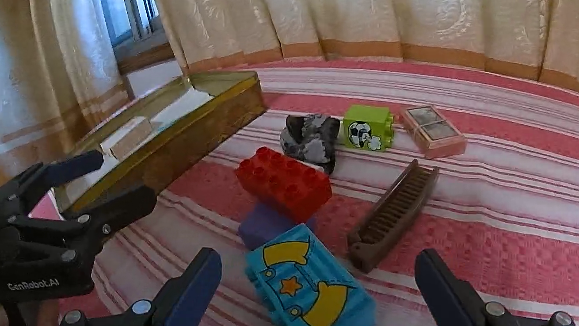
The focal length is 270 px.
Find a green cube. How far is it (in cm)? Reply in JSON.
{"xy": [366, 124], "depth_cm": 23.1}
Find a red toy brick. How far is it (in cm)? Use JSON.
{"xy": [292, 188], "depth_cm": 16.2}
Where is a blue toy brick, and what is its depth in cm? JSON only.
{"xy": [322, 309], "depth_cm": 10.8}
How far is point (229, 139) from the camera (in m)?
0.304
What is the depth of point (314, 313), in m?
0.107
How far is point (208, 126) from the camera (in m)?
0.276
